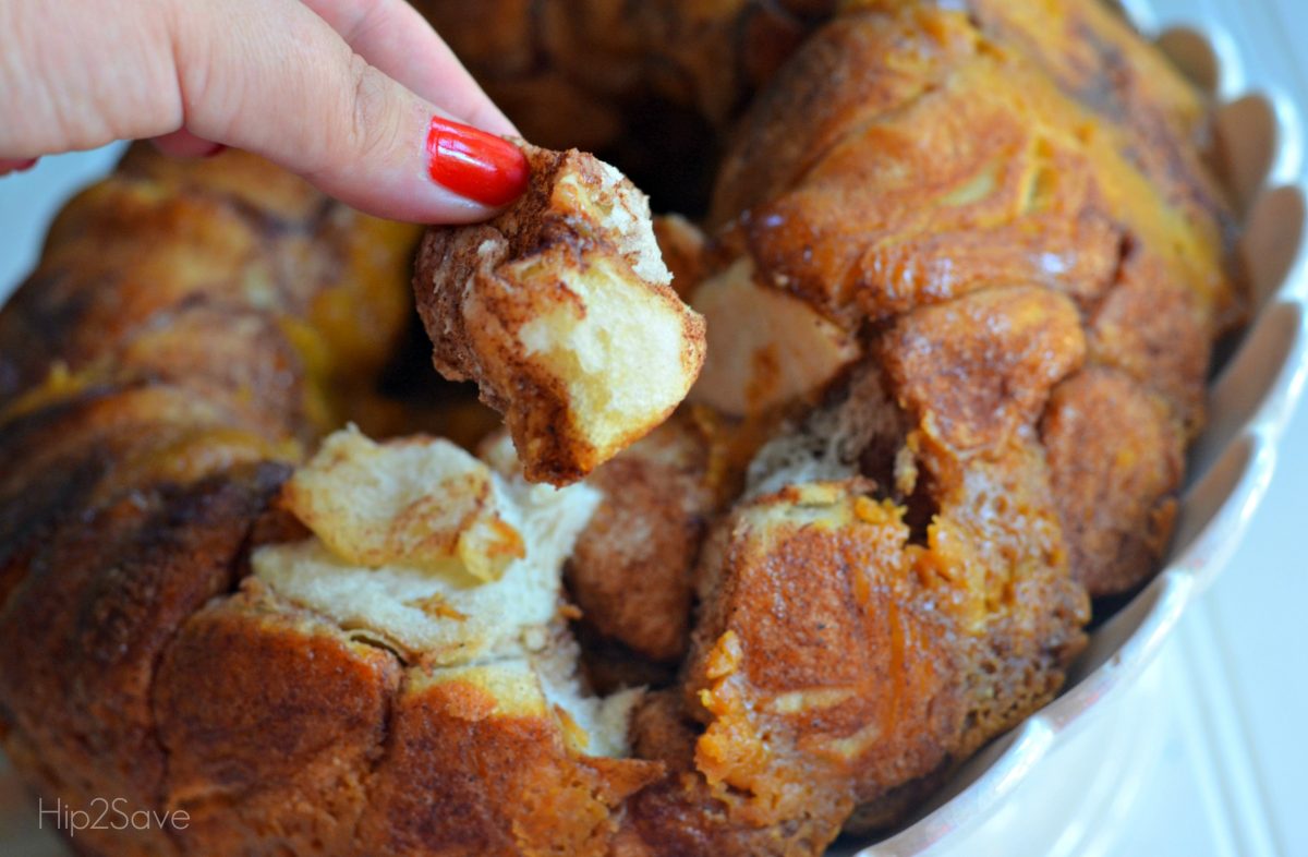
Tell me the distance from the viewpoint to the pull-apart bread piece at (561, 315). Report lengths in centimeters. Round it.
25 centimeters
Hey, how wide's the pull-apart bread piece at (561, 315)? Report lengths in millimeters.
33 millimeters
